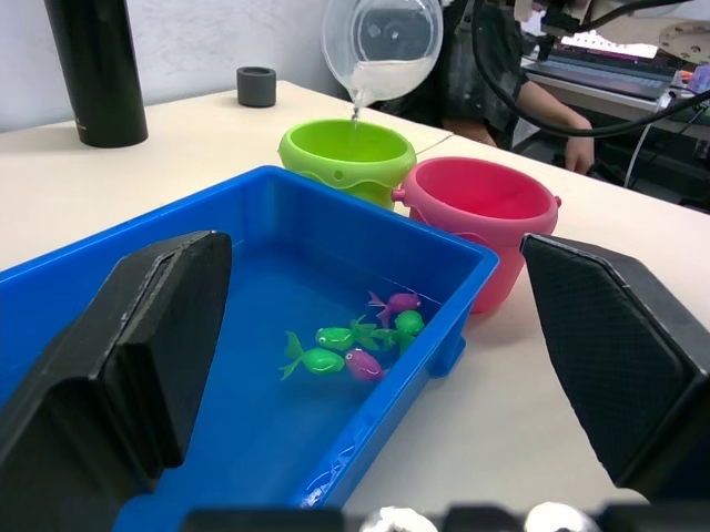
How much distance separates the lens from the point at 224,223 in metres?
0.337

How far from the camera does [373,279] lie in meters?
0.330

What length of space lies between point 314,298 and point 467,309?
0.397 feet

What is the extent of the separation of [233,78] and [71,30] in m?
0.365

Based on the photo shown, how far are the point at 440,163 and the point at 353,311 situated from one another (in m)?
0.157

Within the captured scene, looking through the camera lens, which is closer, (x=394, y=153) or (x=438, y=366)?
(x=438, y=366)

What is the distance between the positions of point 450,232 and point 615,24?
0.624 ft

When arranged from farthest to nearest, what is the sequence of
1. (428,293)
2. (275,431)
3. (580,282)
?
1. (428,293)
2. (275,431)
3. (580,282)

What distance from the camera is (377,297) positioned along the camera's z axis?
0.329 m

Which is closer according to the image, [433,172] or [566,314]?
[566,314]

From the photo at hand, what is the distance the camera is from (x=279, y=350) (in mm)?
278

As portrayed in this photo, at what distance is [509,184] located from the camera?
0.384m

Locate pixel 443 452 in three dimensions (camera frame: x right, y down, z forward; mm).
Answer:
(50, 106, 240)

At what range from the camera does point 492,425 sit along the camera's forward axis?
0.260 m

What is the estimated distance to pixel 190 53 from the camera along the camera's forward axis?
2.464 ft

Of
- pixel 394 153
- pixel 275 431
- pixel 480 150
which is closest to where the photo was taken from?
pixel 275 431

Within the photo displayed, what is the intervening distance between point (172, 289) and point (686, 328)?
0.074 m

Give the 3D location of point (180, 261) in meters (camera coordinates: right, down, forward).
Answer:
(-0.028, 0.000, 0.071)

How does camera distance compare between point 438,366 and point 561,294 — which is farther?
point 438,366

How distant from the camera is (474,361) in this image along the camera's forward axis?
0.297 metres

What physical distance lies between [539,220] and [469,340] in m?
0.101

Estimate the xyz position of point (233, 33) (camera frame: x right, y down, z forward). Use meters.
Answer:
(-0.220, -0.419, 0.790)

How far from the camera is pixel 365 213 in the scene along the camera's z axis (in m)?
0.325
